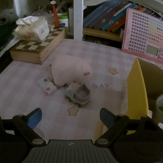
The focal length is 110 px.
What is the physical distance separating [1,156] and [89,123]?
21.7 cm

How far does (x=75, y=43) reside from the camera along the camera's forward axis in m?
0.487

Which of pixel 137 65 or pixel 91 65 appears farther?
pixel 91 65

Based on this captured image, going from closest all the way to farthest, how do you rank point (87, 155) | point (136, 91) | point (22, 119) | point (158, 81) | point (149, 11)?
point (87, 155) → point (22, 119) → point (136, 91) → point (158, 81) → point (149, 11)

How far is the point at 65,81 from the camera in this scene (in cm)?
28.1

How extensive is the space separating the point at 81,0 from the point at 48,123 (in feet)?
1.520

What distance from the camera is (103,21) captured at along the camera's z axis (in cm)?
49.3

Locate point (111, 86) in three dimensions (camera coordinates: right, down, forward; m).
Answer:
(0.087, 0.015, 0.316)

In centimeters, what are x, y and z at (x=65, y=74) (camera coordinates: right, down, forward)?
(-4.1, -1.9, 27.5)

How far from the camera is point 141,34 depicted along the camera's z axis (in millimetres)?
420

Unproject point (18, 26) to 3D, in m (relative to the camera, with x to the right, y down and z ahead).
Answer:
(-0.245, -0.224, 0.351)

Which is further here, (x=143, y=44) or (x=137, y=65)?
(x=143, y=44)

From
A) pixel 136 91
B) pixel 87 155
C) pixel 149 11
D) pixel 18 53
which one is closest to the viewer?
pixel 87 155

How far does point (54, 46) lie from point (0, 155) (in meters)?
0.442

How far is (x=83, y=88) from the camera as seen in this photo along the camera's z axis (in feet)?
0.833

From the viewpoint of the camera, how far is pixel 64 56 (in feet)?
0.945

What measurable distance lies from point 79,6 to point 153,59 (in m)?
0.418

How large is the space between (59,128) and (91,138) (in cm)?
7.3

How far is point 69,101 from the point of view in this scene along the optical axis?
27.0cm

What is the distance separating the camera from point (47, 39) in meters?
0.404

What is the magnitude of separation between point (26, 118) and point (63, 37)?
0.498 meters

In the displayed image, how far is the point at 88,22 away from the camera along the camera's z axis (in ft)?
1.697

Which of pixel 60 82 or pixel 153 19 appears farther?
pixel 153 19
